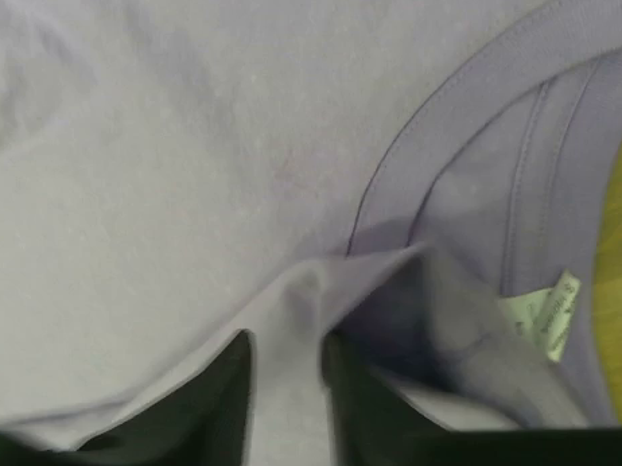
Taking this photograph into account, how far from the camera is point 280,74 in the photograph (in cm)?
19.3

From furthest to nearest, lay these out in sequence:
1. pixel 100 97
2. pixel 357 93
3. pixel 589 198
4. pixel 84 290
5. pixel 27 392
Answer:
1. pixel 27 392
2. pixel 84 290
3. pixel 100 97
4. pixel 357 93
5. pixel 589 198

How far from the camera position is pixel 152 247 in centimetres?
23.5

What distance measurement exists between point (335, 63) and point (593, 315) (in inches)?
4.67

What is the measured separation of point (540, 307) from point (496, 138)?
0.058 metres

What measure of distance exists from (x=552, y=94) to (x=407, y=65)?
0.149 feet

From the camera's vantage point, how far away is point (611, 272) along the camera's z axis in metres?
0.163

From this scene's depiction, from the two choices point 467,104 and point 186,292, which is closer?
point 467,104

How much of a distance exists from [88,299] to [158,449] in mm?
214

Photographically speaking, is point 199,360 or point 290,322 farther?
point 199,360

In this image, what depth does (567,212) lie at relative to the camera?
0.540 ft

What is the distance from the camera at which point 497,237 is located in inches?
6.88

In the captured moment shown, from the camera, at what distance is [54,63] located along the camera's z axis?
0.768ft

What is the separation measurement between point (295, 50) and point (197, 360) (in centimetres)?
14.0

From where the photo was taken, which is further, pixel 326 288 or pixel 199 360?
pixel 199 360

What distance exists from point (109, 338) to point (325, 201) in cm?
14.0

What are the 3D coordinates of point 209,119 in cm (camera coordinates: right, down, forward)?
(-4.0, -4.4, 20.9)

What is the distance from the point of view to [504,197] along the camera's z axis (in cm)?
17.1

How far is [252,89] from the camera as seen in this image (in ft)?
0.653

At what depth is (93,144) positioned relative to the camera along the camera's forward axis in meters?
0.236

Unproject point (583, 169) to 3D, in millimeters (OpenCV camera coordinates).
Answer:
(82, -19, 160)

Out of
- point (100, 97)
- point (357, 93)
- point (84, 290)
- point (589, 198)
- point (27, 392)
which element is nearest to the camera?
point (589, 198)

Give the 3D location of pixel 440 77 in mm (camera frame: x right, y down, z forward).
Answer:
(41, -49, 171)
